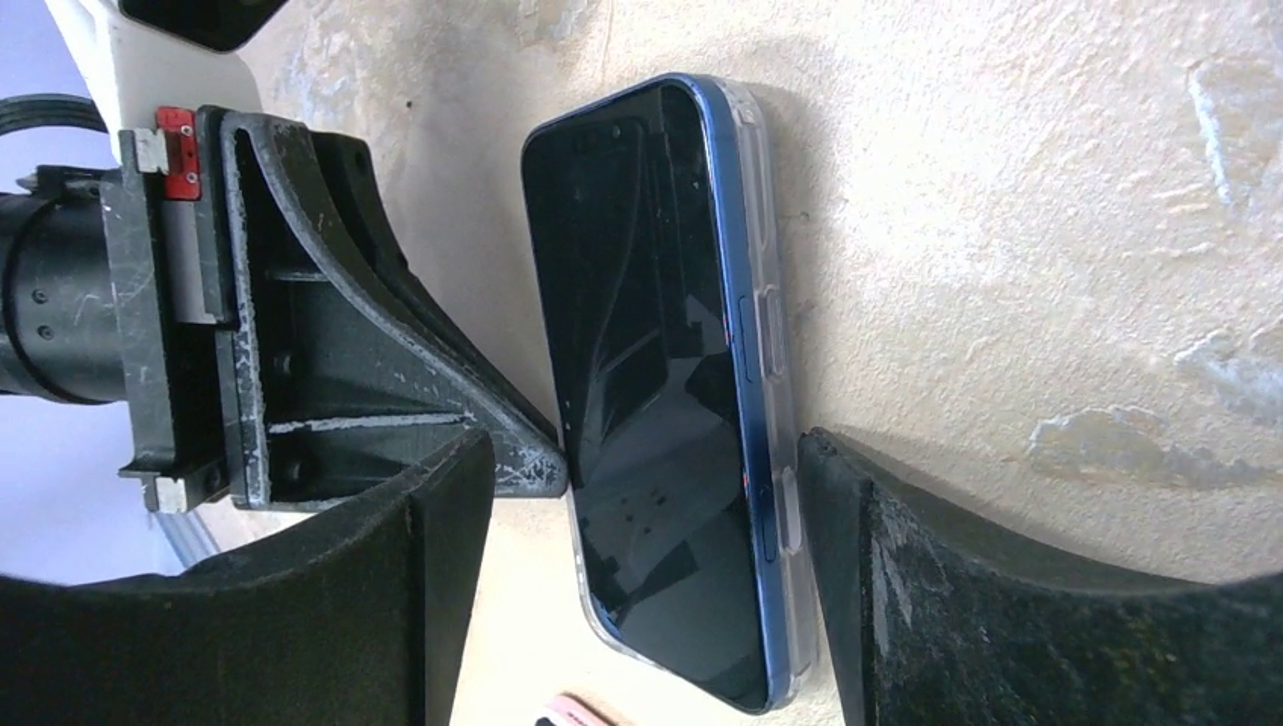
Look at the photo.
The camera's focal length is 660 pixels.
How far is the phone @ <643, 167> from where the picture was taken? Roughly 143 millimeters
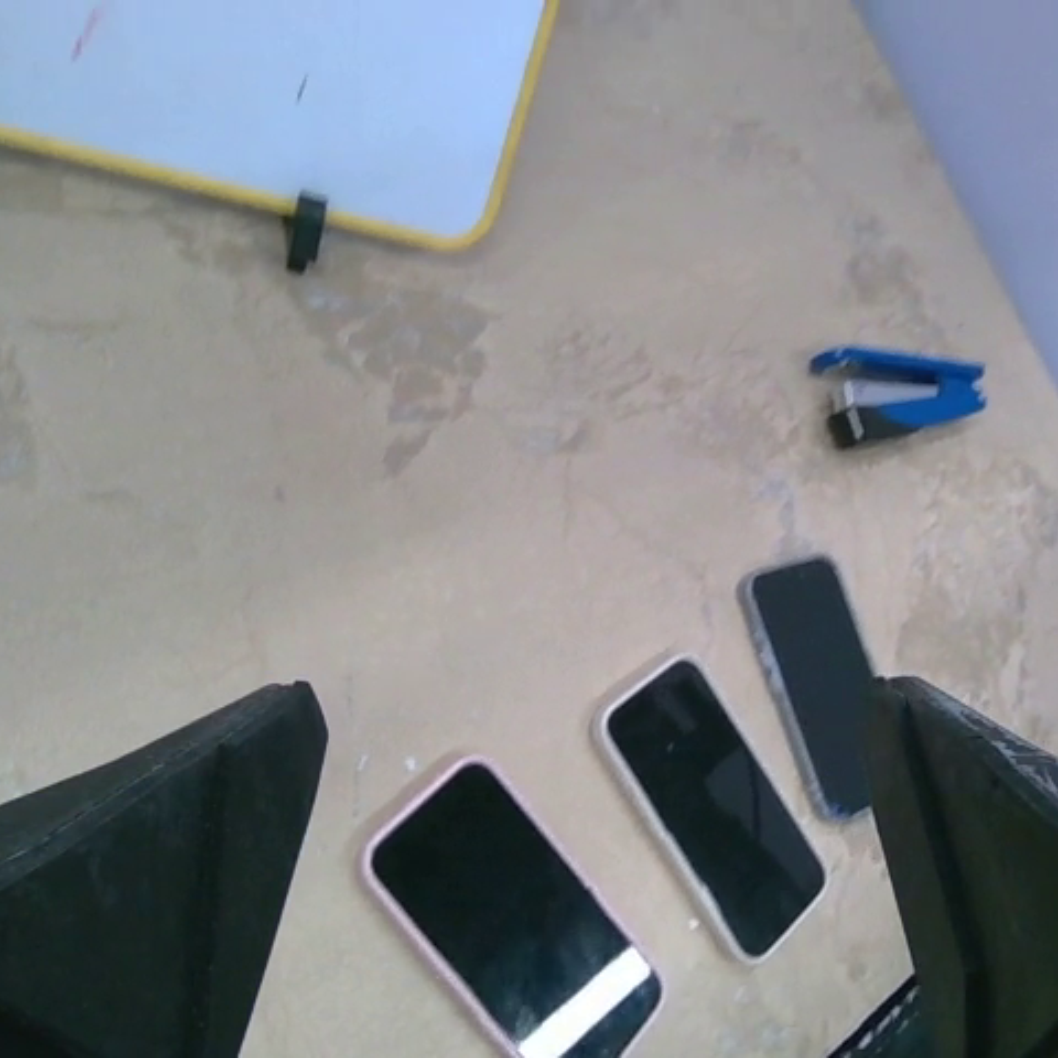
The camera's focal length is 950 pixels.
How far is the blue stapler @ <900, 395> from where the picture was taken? Roughly 645 millimeters
